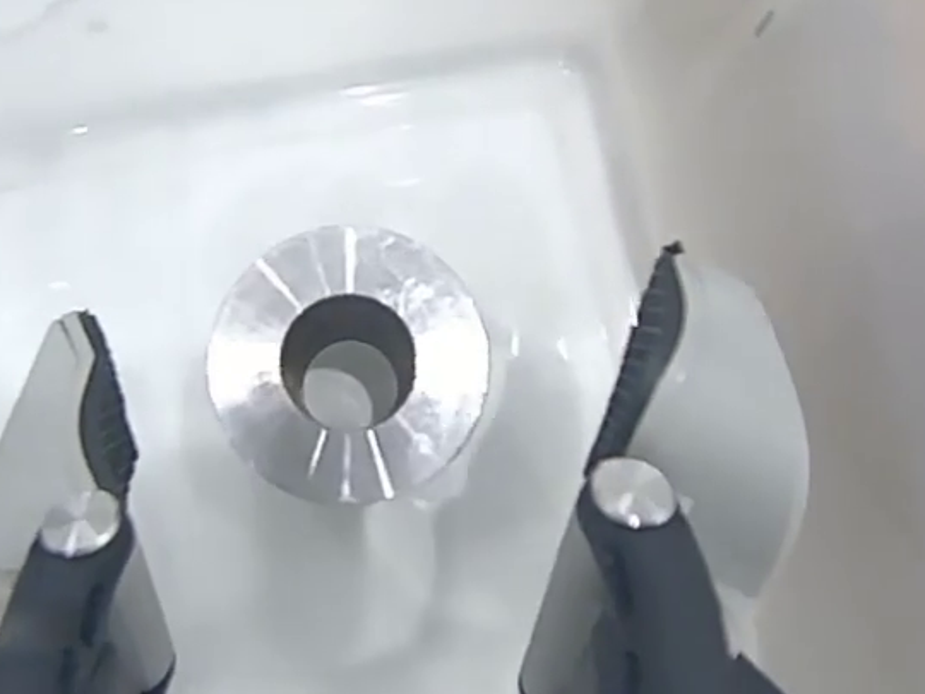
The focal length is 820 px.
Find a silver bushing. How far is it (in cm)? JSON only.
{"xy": [348, 352], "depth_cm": 11.6}
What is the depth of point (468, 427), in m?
0.109
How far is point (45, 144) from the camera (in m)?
0.167
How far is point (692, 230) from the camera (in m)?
0.147
